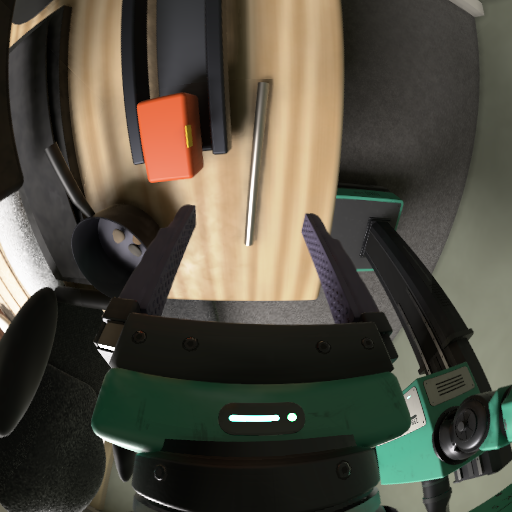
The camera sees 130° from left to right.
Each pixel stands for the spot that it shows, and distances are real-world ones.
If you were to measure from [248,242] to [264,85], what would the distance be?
0.249 meters

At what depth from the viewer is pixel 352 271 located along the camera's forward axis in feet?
0.352

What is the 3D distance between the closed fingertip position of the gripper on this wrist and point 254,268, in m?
0.272

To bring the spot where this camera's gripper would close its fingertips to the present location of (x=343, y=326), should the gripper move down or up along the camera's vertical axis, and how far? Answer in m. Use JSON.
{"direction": "down", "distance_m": 0.050}

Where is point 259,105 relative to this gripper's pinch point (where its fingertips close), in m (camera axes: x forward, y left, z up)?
(0.089, -0.009, 0.173)

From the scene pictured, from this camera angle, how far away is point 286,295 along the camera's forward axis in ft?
1.553

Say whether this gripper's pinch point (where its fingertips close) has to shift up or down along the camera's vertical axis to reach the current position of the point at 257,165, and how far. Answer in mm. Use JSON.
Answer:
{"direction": "up", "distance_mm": 102}

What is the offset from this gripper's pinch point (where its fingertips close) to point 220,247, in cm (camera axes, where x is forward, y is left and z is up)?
(24.1, 6.0, -1.3)

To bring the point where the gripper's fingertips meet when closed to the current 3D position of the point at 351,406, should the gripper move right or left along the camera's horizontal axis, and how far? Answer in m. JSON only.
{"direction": "right", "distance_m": 0.028}

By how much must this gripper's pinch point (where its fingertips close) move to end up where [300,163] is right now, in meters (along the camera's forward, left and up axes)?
(0.149, -0.071, 0.111)

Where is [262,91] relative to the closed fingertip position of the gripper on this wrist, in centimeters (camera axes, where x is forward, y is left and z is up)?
(7.7, -1.3, 18.9)

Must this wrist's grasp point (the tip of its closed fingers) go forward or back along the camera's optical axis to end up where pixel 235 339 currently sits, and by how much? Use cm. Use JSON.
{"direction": "back", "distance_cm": 10.7}

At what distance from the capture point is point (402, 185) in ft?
3.345

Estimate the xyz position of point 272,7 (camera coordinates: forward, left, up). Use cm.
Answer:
(17.2, -2.3, 34.3)

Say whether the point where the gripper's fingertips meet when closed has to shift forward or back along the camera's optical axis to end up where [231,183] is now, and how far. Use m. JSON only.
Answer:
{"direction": "forward", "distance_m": 0.171}

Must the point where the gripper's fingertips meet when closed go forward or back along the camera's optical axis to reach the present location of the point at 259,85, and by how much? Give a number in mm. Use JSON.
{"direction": "forward", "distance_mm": 73}

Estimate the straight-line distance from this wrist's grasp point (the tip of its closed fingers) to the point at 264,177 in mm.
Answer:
189

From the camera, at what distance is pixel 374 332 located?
63 millimetres
